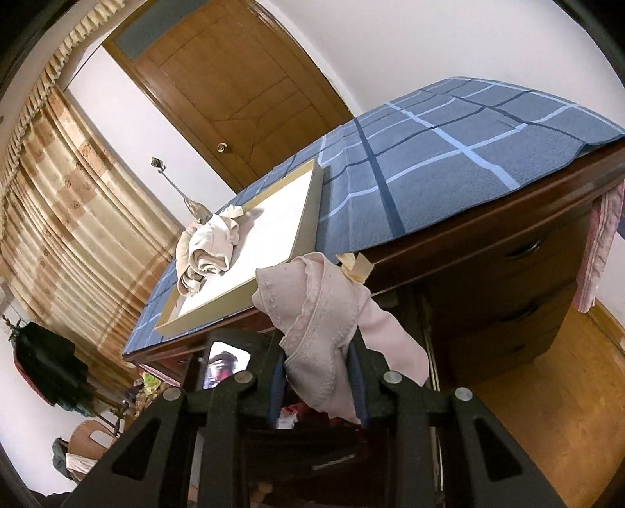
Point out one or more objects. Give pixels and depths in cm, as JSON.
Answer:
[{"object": "tray", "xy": [308, 218], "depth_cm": 25.6}, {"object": "cloth-covered dresser", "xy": [449, 156], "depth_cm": 20.4}]

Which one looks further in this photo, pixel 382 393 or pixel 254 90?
pixel 254 90

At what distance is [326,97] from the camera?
1215 millimetres

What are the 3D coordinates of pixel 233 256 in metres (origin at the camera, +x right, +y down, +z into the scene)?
(-0.133, -0.021, 0.379)

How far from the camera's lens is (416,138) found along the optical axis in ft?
0.902

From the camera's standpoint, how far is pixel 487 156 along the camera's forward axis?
0.170 meters

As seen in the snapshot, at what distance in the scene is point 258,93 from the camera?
3.683 ft

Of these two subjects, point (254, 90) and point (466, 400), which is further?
point (254, 90)

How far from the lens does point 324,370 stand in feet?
0.311

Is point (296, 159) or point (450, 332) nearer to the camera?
point (450, 332)

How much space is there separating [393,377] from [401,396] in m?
0.010

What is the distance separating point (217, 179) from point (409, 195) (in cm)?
144.9

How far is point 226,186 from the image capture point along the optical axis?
1.402 metres

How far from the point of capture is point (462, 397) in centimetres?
6.2

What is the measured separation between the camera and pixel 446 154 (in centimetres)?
21.0

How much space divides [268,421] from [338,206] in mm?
243

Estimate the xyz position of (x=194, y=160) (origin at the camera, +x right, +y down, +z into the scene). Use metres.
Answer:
(-0.753, -0.682, 1.251)

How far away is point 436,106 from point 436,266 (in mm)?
341
